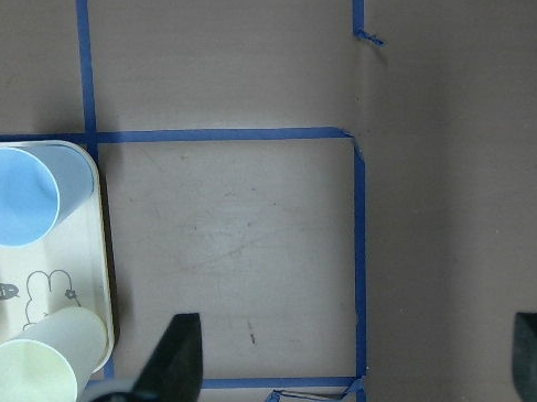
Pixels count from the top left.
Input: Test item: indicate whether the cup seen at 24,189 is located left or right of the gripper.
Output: Left, as far as I can tell.
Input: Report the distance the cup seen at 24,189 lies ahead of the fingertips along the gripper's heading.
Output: Around 28.3 centimetres forward.
